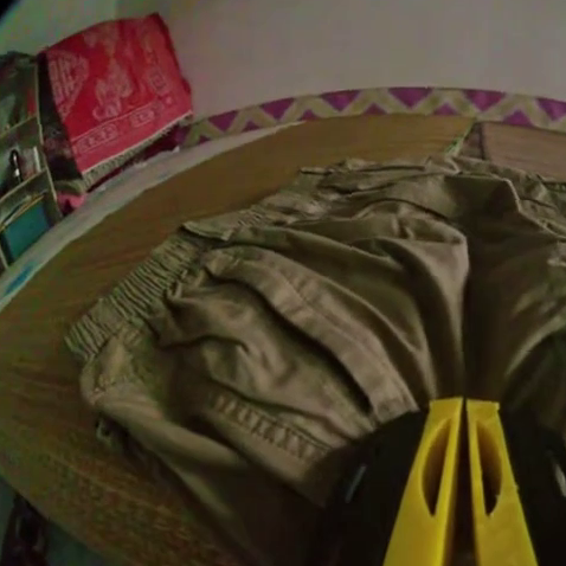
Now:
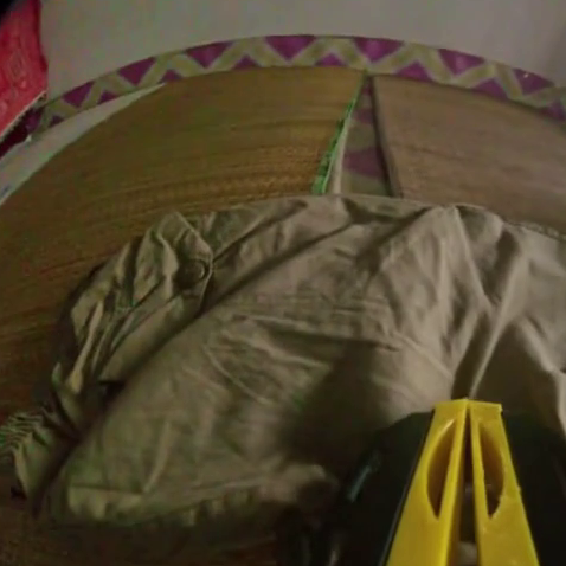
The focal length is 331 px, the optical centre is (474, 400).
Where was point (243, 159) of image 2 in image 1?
[385, 154]
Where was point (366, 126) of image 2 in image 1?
[476, 146]
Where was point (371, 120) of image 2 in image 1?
[480, 143]
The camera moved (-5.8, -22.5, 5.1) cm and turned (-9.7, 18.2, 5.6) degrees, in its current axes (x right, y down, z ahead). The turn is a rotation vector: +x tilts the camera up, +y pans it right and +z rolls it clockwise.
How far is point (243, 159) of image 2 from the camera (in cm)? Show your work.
In image 1: (385, 154)
Lens distortion: too large to triangulate
Estimated depth ≈ 35.1 cm
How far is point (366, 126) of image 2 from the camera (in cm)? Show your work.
In image 1: (476, 146)
Lens distortion: too large to triangulate
Estimated depth ≈ 54.6 cm
